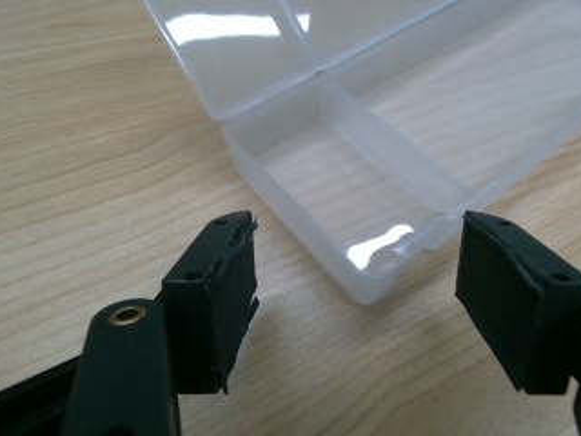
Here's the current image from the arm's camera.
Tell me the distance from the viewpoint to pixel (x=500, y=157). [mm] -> ~141 mm
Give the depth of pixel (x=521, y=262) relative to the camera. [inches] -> ~2.8 in
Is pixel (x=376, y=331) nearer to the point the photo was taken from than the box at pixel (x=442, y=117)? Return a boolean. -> true
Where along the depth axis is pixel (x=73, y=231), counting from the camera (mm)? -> ~134 mm
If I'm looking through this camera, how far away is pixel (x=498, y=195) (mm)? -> ~132 mm
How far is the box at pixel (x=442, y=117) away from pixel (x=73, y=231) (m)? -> ~0.140 m
